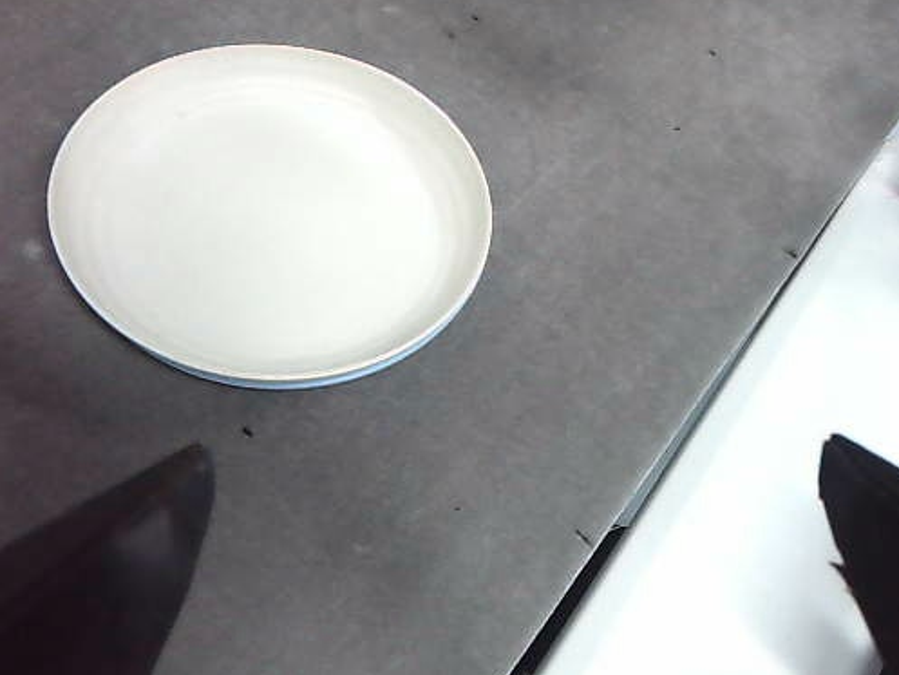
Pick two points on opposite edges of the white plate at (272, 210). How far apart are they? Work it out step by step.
True size ≈ 21.1 cm
Edge pixels: (49, 216), (491, 216)
Size in pixels = 491 - 49 = 442 px
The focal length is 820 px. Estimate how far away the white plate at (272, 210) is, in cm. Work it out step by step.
Depth = focal length × true size / size in pixels = 820 × 21.1 / 442 = 39.1 cm
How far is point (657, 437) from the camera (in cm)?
41.1
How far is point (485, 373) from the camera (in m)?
0.41
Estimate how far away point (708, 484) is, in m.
0.40
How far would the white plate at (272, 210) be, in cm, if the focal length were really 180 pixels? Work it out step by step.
Depth = focal length × true size / size in pixels = 180 × 21.1 / 442 = 8.6 cm
